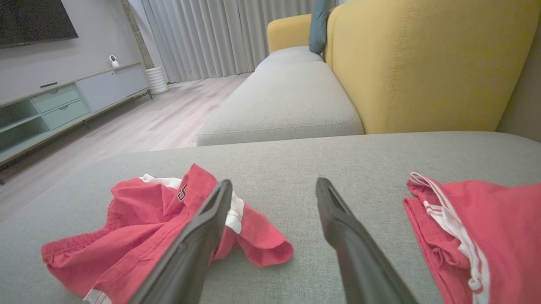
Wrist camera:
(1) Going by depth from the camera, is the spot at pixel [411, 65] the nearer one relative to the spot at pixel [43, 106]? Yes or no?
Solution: Yes.
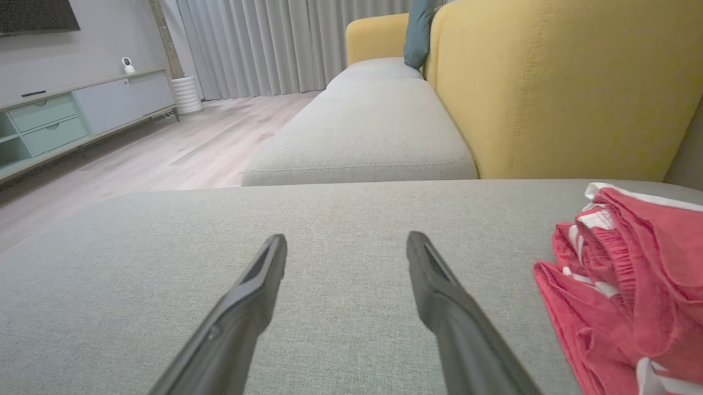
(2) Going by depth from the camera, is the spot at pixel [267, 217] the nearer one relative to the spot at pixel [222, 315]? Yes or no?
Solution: No.
